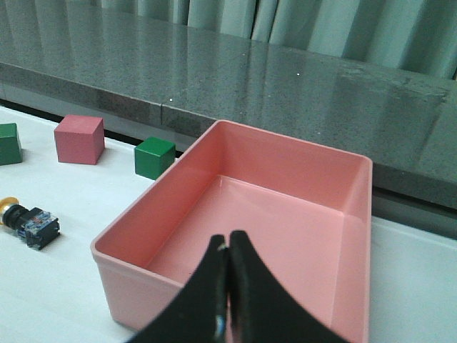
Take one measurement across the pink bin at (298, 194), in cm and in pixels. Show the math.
Real span: about 25.8 cm
Opposite edges: (114, 221), (370, 236)
Span in the image = sqrt((370 - 114)^2 + (236 - 221)^2) = 256 px
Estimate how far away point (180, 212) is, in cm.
47.4
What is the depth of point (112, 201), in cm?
51.6
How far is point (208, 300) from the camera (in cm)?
7.5
